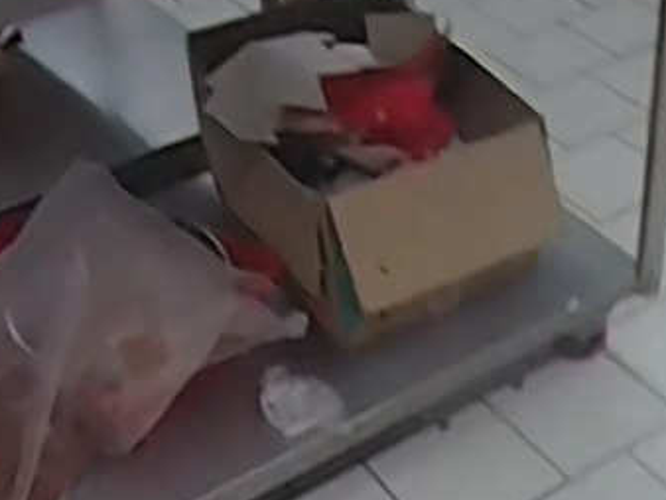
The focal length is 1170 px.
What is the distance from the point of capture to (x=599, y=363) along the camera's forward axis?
5.147 feet

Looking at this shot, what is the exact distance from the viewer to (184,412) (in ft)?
4.24

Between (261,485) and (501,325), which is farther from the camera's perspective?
(501,325)

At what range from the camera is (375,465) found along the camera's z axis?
148.6 centimetres

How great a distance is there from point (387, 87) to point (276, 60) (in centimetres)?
23.6

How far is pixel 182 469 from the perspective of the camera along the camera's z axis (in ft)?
4.27

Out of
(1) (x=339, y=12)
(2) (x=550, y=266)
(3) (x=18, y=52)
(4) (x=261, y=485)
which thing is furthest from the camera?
(3) (x=18, y=52)

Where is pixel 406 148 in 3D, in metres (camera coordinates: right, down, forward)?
(0.095, -0.130, 1.513)

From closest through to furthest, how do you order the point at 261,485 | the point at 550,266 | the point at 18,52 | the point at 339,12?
the point at 261,485 → the point at 550,266 → the point at 339,12 → the point at 18,52

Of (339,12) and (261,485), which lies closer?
(261,485)

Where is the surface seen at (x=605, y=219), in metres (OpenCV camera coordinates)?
(0.418, -0.047, 1.776)

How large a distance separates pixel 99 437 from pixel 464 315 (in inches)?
18.46

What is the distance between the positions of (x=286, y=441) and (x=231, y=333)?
14.4 cm

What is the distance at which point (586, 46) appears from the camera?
2.26 metres

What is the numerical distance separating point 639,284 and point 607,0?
1.01 metres

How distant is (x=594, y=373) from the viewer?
1562 millimetres

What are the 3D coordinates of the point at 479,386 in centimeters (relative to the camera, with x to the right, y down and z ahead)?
(19.0, 17.7, 150.8)

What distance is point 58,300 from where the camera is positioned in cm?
116.9

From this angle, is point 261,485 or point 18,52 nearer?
point 261,485

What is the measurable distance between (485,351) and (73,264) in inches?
21.88

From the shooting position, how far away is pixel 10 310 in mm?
1240

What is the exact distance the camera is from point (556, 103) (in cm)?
213.3

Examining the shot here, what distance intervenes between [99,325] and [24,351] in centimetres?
10.6
